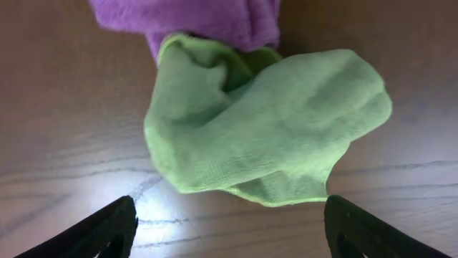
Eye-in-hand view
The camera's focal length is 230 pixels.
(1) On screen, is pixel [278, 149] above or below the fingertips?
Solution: Pixel [278, 149] appears above the fingertips in the image.
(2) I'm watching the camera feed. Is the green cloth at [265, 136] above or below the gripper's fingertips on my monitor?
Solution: In the picture, the green cloth at [265, 136] is above the gripper's fingertips.
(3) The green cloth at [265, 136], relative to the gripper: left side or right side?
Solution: Confirmed: right.
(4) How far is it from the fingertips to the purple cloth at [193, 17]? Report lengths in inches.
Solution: That's about 5.0 in.
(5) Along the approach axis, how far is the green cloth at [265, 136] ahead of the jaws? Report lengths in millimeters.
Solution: 55 mm forward.
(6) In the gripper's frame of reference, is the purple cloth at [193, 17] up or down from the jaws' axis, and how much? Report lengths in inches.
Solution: Move the gripper 2.9 in up.
